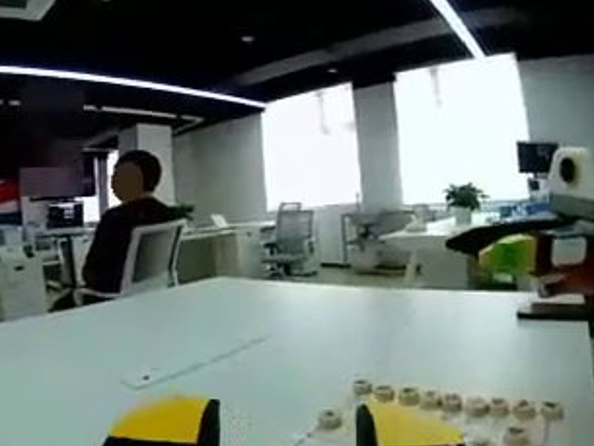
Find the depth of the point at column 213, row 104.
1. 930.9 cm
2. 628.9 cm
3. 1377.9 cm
2. 628.9 cm
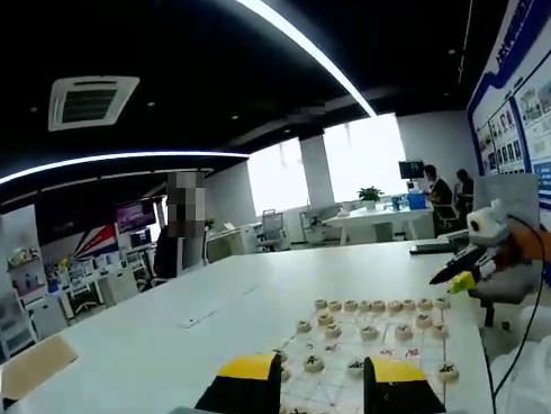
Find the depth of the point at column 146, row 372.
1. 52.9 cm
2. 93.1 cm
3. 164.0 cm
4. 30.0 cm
4. 30.0 cm
